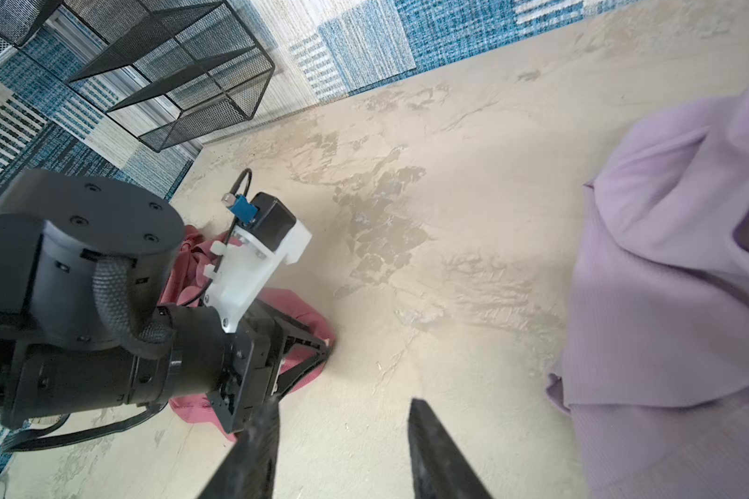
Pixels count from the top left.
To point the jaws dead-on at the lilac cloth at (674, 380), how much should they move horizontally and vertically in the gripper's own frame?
Move the gripper 0.141 m right and 0.022 m down.
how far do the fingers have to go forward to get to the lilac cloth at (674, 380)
Around 0.031 m forward.
